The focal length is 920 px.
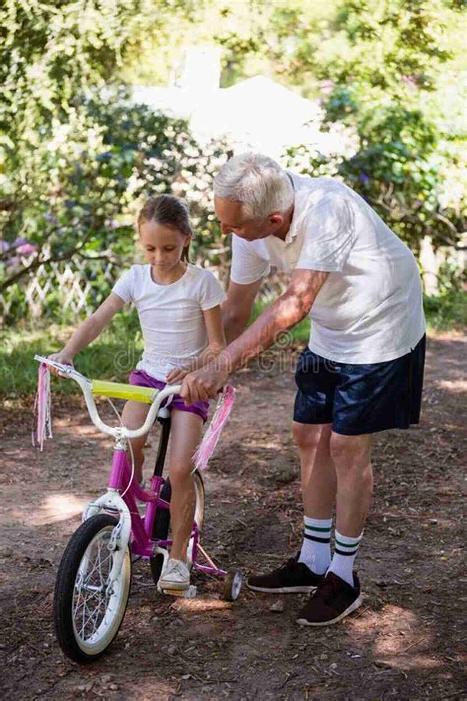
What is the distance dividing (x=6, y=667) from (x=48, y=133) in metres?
4.57

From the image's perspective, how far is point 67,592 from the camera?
246cm

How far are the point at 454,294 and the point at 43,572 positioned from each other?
21.1ft

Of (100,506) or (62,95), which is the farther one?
(62,95)

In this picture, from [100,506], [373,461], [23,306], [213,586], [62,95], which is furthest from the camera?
[23,306]

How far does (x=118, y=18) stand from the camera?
6371mm

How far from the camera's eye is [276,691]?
8.43 ft

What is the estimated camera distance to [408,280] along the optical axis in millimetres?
2865

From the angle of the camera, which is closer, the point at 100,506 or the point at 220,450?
the point at 100,506

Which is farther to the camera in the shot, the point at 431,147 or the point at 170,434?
the point at 431,147

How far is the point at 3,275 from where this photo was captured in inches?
293

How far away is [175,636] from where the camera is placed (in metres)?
2.86

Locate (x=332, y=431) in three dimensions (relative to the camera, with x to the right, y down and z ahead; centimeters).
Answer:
(32, 26, 296)

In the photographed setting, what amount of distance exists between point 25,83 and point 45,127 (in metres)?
0.46

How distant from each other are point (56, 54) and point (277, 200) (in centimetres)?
404

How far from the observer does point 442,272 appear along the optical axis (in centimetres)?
910

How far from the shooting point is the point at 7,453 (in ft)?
15.6

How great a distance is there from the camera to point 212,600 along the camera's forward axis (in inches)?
124

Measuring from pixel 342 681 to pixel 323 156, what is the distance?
19.6 ft

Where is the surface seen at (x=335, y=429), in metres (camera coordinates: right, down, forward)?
(0.32, 0.25, 2.89)

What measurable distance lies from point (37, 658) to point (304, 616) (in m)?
0.85

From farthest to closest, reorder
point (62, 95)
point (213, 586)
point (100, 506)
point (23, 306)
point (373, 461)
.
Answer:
point (23, 306), point (62, 95), point (373, 461), point (213, 586), point (100, 506)

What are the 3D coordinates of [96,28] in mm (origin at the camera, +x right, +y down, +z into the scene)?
(-928, -2170, 6188)
